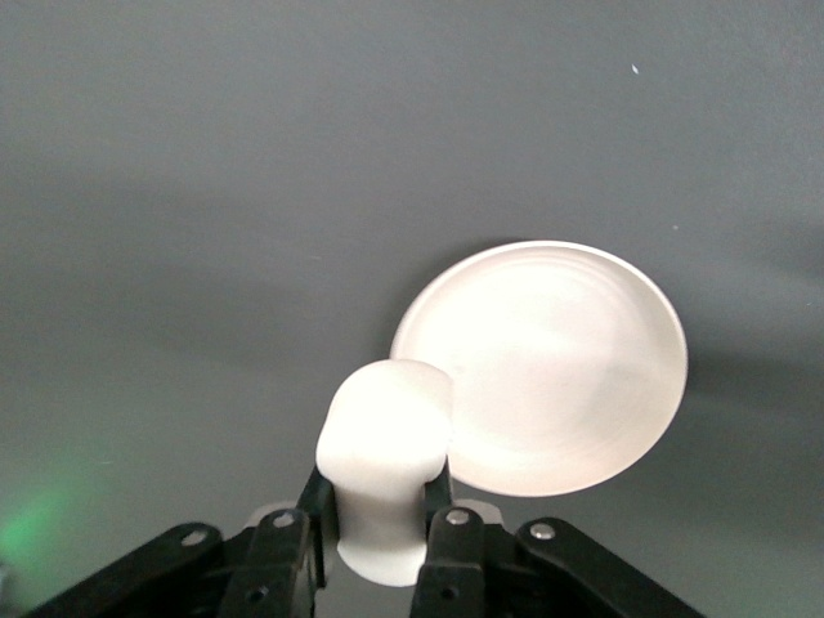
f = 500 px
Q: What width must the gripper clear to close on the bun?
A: 34 millimeters
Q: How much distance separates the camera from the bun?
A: 137 millimeters
